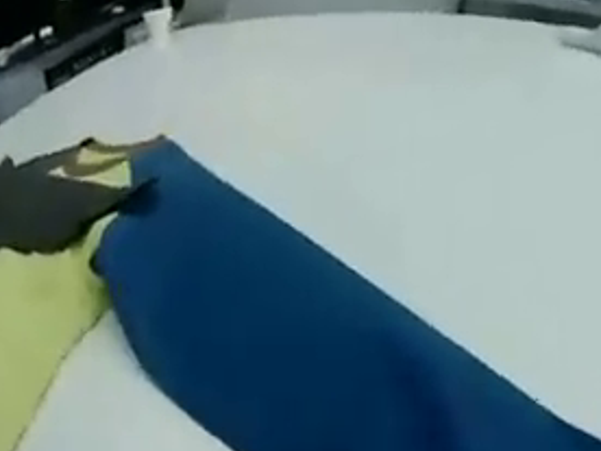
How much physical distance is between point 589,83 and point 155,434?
59.1 cm

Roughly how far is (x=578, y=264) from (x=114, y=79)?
32.58 inches

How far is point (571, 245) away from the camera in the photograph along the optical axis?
0.241 meters

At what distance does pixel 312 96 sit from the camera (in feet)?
1.655

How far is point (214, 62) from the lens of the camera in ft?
2.386

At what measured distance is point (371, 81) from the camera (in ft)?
1.722

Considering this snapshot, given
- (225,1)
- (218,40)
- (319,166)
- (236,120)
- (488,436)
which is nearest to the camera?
(488,436)

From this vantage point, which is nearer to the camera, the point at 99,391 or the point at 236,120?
the point at 99,391

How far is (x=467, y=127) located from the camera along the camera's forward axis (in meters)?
0.393

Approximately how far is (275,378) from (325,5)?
274.2cm

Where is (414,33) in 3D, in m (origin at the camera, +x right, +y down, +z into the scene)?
(0.182, -0.342, 0.747)

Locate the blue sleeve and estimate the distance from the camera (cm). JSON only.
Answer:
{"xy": [332, 360], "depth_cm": 20.3}

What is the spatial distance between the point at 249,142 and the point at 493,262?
25.7 cm

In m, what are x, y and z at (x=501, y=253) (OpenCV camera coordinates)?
(0.114, 0.015, 0.245)

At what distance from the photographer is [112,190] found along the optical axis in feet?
1.244

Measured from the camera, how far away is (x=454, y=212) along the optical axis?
0.934 feet

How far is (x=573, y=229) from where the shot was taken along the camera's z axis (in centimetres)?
25.2

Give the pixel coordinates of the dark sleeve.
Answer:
(27, 201)

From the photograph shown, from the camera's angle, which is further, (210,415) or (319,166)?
(319,166)
